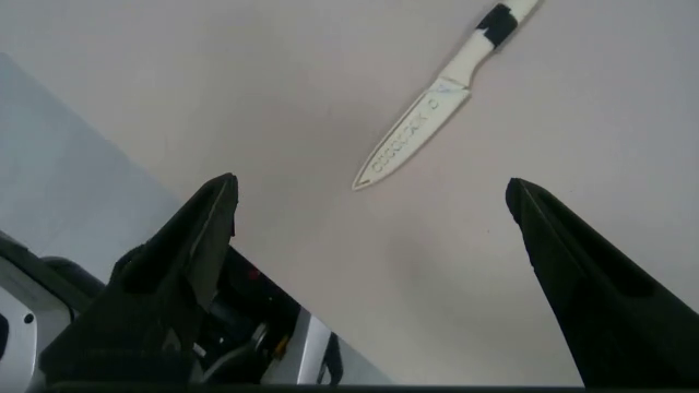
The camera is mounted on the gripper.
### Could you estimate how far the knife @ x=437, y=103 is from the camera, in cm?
29.2

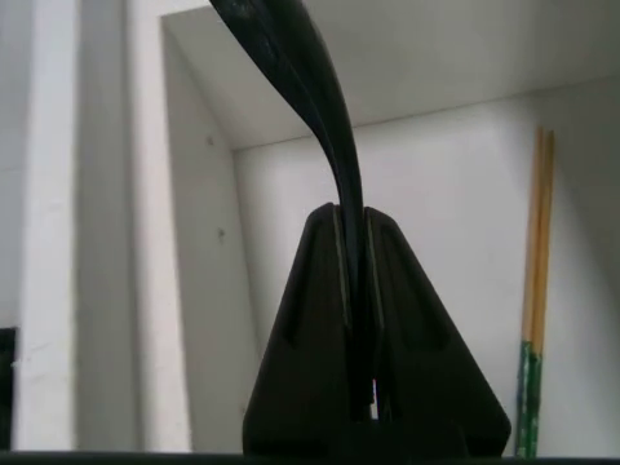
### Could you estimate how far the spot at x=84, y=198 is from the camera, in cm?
16.1

